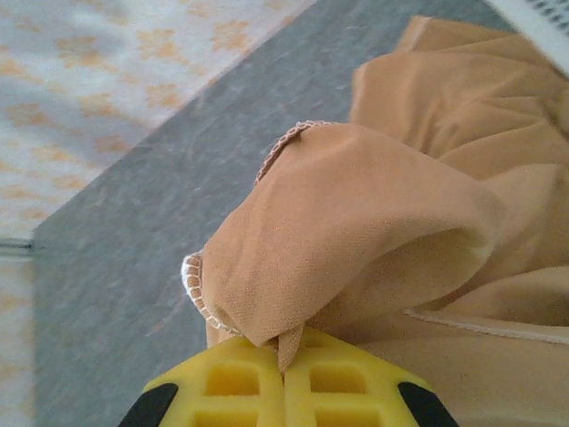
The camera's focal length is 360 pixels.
What's the camera depth reading for the spot at pixel 192,233 (inches)? Return JSON. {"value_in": 19.8}
Estimate how far from the lens the spot at pixel 173,348 is. (Unit: inches) Return JSON. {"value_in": 19.2}
I'm wondering how far the spot at pixel 192,233 is from the spot at pixel 252,18. (Unit: inches) Return JSON. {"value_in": 11.7}
